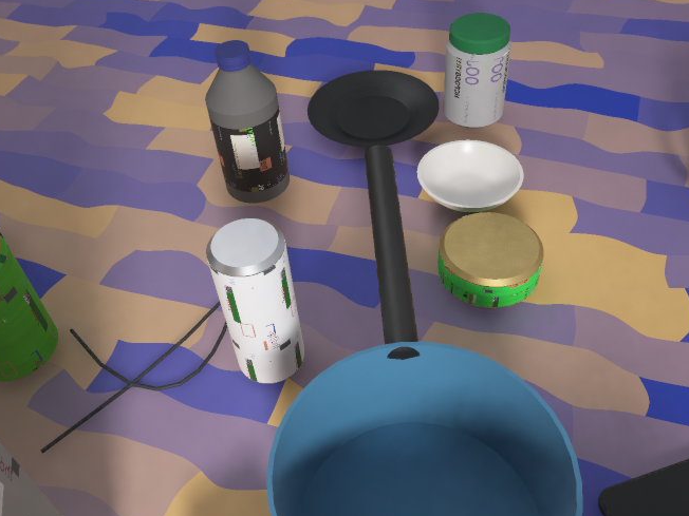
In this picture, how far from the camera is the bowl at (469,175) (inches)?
26.9
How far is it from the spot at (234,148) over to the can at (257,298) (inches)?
8.7
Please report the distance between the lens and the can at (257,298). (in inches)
18.1
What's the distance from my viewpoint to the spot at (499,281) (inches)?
21.7
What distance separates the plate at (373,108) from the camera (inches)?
30.3
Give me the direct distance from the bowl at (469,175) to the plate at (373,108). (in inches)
6.0
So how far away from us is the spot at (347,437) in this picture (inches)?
19.4
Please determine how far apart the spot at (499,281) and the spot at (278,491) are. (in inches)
9.7
